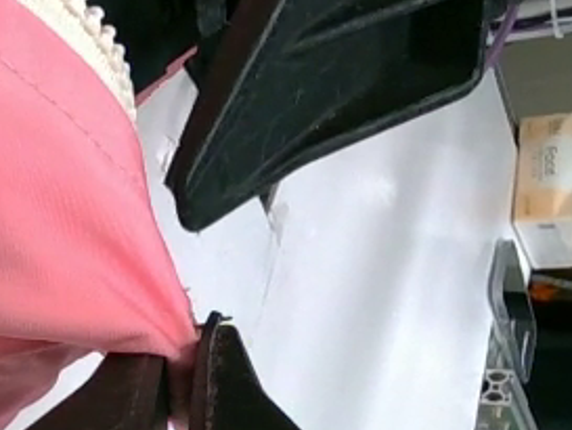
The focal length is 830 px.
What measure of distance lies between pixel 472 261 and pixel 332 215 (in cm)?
28.9

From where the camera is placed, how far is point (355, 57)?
167mm

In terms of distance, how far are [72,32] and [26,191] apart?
0.073 feet

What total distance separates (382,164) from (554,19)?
243mm

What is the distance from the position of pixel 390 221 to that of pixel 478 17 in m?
0.413

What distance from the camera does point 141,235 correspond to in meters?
0.116

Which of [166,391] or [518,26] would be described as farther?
[518,26]

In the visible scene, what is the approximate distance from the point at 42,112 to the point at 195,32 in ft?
0.329

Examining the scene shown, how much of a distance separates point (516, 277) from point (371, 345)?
36.1 centimetres

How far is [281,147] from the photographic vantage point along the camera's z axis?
0.159 meters

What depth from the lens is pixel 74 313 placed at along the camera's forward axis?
10.9 cm

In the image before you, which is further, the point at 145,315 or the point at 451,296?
the point at 451,296

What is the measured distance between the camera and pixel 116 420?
3.66 inches

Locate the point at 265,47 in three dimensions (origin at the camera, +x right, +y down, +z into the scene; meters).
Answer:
(-0.004, -0.029, 0.142)

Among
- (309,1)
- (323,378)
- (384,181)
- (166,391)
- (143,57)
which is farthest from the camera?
(384,181)

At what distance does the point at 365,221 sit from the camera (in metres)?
0.546

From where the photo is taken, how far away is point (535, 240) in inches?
34.49

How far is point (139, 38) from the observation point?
18.3 centimetres

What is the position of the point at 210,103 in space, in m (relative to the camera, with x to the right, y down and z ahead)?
(-0.013, -0.019, 0.143)

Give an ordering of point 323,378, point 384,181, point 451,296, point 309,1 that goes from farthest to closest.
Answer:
point 451,296, point 384,181, point 323,378, point 309,1

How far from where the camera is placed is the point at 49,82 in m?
0.106

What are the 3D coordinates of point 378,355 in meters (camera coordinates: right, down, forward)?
(0.061, 0.094, 0.555)

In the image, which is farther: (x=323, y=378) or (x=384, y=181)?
(x=384, y=181)
